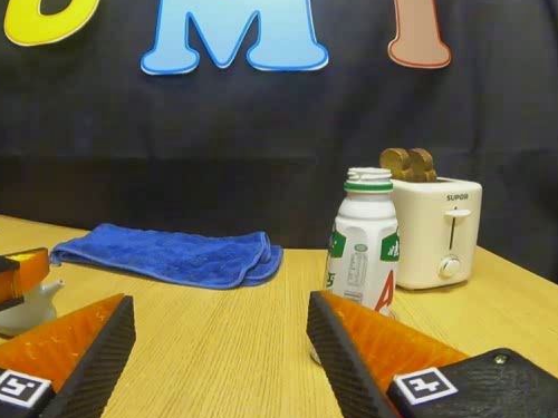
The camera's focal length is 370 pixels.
In the comparison between the spot at <339, 243> and the spot at <333, 48>, the closer to the camera is the spot at <339, 243>.
The scene depth at the spot at <443, 195> is 16.7 in.
The actual distance between the spot at <204, 89> and the spot at <333, 48> is close to 10.0 in.
The spot at <443, 195> lies at a distance from the spot at <233, 95> of about 15.7 in.
The distance from the camera to the spot at <186, 243> is 23.3 in.
The spot at <186, 243> lies at a distance from the spot at <339, 243> of about 14.6 in.
